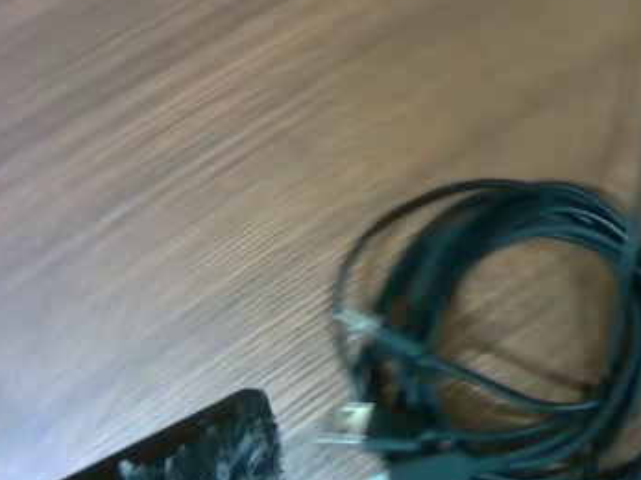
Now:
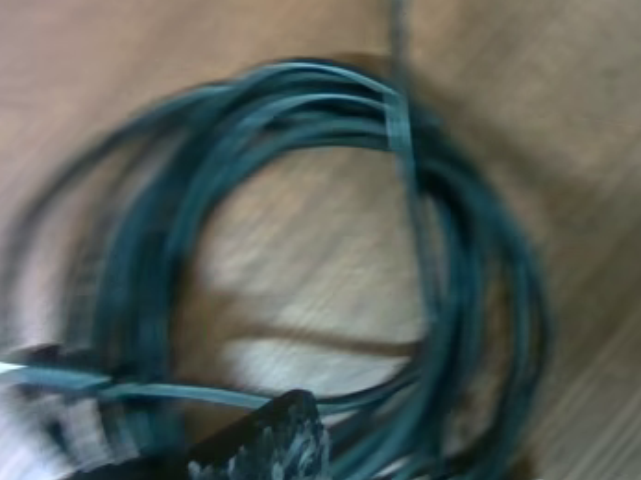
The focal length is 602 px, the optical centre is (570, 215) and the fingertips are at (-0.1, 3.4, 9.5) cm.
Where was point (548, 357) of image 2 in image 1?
out of view
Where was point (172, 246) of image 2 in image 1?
[454, 276]
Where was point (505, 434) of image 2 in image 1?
out of view
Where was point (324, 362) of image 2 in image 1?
[523, 378]
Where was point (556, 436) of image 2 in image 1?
out of view
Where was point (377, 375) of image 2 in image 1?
[560, 397]
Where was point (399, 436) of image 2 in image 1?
[576, 442]
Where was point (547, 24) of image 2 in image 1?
out of view
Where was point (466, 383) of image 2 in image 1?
[627, 421]
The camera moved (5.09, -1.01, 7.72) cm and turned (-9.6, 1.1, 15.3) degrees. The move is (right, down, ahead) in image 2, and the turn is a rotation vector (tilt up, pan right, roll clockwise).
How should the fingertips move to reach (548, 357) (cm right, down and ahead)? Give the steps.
Match in image 1: out of view, so can't triangulate
Depth ~ 14.6 cm
Right of the camera = (x - centre x) * depth / focal length = (548 - 570) * 14.6 / 602 = -0.5 cm
Down from the camera = (y - centre y) * depth / focal length = (357 - 215) * 14.6 / 602 = 3.4 cm
From the fingertips = (right, down, depth) - fingertips = (-0.5, 3.4, 14.6) - (-0.1, 3.4, 9.5) = (-0.4, 0.0, 5.1) cm
Between the fingers? no
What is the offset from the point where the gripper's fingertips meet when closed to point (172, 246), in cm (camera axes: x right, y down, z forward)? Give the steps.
Match in image 1: (454, 276)
Lens distortion: small
Without the rotation = (454, 276) rotated by (9.6, -1.1, -15.3) degrees = (450, 206)
Disparity in x = 450 - 172 = 278 px
Pixels from centre = 450 - 570 = -120 px
Depth = (focal length * move right - pixels from centre * move ahead) / disparity = (602 * 5.09 - (-120) * 7.72) / 278 = (3064.18 - (-926.4)) / 278 = 3990.58 / 278 = 14.4 cm
Right of the camera = (x - centre x) * depth / focal length = (172 - 570) * 14.4 / 602 = -9.5 cm
Down from the camera = (y - centre y) * depth / focal length = (246 - 215) * 14.4 / 602 = 0.7 cm
From the fingertips = (right, down, depth) - fingertips = (-9.5, 0.7, 14.4) - (-0.1, 3.4, 9.5) = (-9.4, -2.7, 4.9) cm
Between the fingers? no
